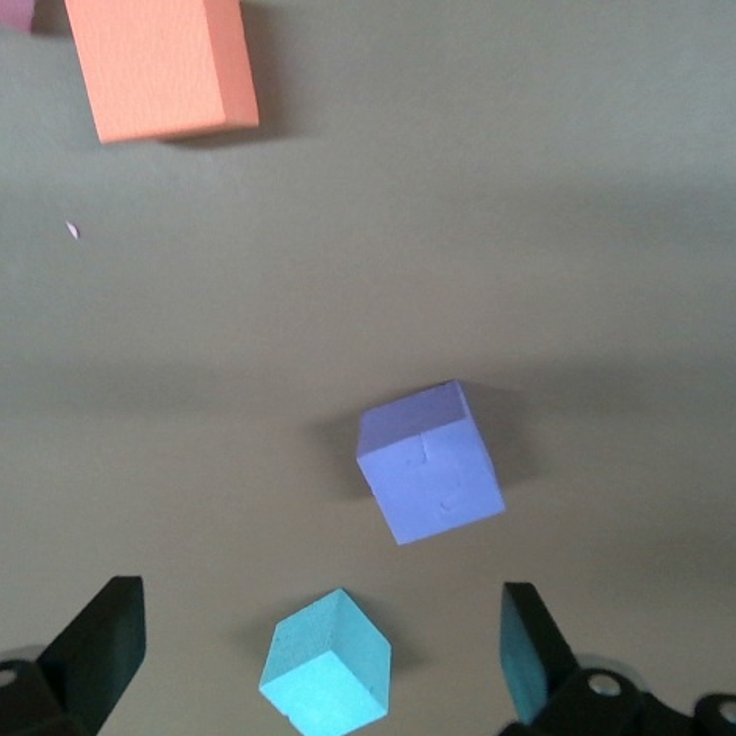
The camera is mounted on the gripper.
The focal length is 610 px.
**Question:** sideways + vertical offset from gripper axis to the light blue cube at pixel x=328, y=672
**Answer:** 11 mm to the left / 132 mm down

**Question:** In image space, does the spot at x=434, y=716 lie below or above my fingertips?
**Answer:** Below

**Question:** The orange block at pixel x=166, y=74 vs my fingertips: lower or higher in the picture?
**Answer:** Higher

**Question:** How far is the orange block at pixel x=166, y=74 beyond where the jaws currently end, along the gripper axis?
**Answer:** 109 mm

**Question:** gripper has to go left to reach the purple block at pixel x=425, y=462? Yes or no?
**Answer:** No

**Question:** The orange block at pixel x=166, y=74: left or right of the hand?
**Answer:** Left

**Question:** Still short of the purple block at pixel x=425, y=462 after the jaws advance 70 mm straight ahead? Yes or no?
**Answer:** Yes

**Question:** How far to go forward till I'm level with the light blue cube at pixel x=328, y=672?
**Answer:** 194 mm

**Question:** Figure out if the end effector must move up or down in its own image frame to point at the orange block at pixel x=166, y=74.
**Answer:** Up

